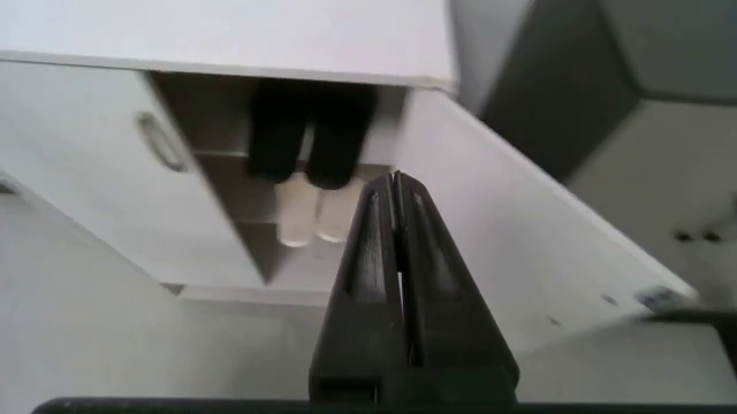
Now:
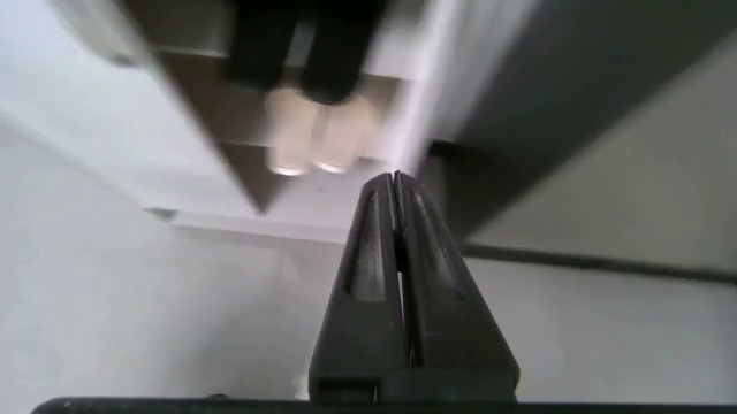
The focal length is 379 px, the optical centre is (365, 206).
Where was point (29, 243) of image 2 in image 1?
[46, 324]
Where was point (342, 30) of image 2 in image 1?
[339, 133]
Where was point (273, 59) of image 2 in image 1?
[287, 157]
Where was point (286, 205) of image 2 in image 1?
[288, 274]
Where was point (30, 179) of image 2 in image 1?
[51, 264]
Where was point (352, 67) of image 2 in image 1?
[352, 158]
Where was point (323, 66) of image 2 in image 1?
[326, 160]
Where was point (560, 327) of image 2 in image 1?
[552, 376]
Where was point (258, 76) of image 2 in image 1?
[276, 170]
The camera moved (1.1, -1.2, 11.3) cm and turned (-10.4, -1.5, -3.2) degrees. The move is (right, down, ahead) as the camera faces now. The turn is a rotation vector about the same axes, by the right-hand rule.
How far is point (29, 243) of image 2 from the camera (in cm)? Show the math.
Same point in image 1: (46, 324)
Lens distortion: small
Without the rotation = (46, 324) rotated by (10.4, 1.5, 3.2) degrees = (69, 234)
Parallax in x = 69 - 29 = 40 px
Pixels from centre = 69 - 365 = -296 px
Depth = (focal length · move right - pixels from centre · move ahead) / parallax = (379 · 1.1 - (-296) · 11.3) / 40 = (416.9 - (-3344.8)) / 40 = 3761.7 / 40 = 94.0 cm
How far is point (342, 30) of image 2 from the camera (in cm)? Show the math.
Same point in image 1: (339, 133)
Lens distortion: small
Without the rotation = (339, 133) rotated by (10.4, 1.5, 3.2) degrees = (354, 57)
Parallax in y = 57 - 30 = 27 px
Pixels from centre = 57 - 206 = -149 px
Depth = (focal length · move down - pixels from centre · move ahead) / parallax = (379 · (-1.2) - (-149) · 11.3) / 27 = (-454.8 - (-1683.7)) / 27 = 1228.9 / 27 = 45.5 cm
